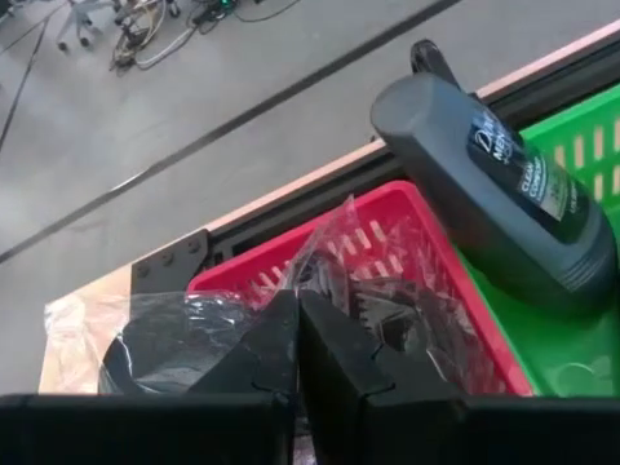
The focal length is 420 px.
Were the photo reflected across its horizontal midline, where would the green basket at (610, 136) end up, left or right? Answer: right
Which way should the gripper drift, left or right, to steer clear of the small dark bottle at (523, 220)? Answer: left
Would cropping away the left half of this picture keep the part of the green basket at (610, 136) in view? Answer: yes
